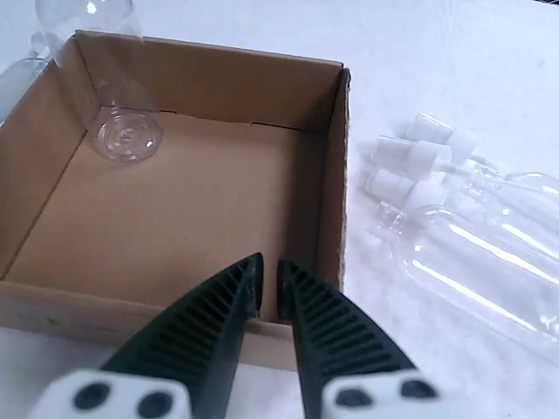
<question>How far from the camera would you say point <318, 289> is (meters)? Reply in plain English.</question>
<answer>0.118 metres.</answer>
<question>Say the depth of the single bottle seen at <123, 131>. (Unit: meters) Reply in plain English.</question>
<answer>Its depth is about 0.234 metres.</answer>
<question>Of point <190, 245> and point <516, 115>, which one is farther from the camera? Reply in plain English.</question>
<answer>I'd go with point <516, 115>.</answer>
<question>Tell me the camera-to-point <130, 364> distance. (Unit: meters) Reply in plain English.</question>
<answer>Looks like 0.084 metres.</answer>
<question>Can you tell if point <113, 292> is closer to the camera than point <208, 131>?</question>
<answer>Yes</answer>
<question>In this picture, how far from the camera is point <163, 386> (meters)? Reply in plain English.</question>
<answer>About 0.072 metres from the camera.</answer>
